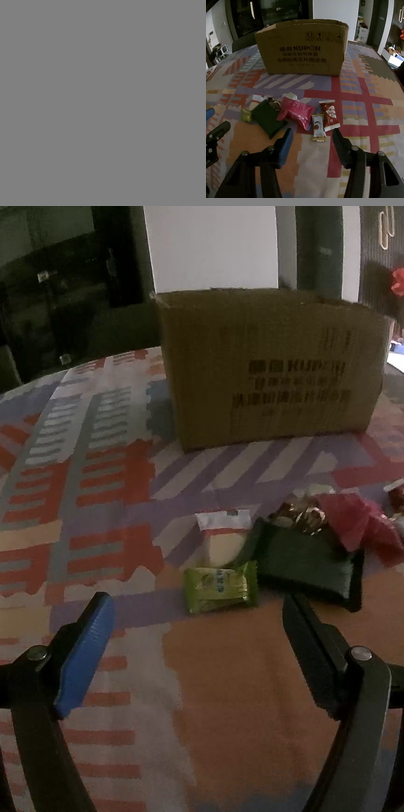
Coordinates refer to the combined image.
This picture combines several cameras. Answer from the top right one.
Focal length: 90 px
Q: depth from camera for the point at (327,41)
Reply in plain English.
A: From where the picture was taken, the point at (327,41) is about 178mm away.
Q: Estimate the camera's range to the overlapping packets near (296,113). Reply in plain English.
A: Looking through the camera, the overlapping packets near (296,113) is about 173mm away.
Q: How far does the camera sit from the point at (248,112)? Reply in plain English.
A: The camera sees the point at (248,112) at a depth of 197mm.
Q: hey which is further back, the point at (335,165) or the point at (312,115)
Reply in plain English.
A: Of the pair the point at (335,165) and the point at (312,115), the one farther out is the point at (312,115).
